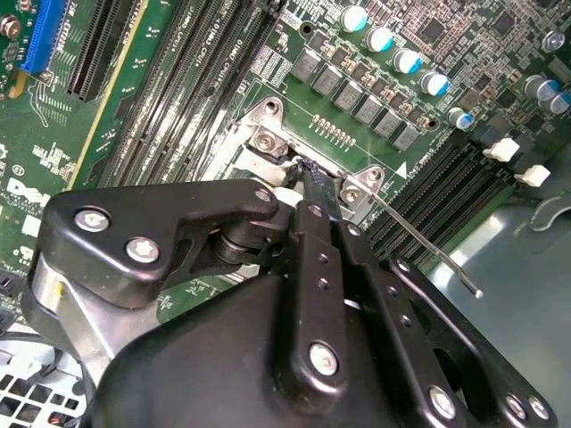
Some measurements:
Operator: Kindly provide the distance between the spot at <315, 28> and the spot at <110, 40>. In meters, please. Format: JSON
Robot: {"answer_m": 0.077}
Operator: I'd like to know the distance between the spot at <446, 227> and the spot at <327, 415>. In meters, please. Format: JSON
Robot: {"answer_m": 0.139}
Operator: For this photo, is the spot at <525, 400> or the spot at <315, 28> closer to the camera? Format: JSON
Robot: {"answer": "spot at <525, 400>"}
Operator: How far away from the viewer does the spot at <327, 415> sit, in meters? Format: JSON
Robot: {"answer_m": 0.062}
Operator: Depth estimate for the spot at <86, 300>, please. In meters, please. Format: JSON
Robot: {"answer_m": 0.068}
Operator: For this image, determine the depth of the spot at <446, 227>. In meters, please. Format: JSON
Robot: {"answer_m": 0.176}
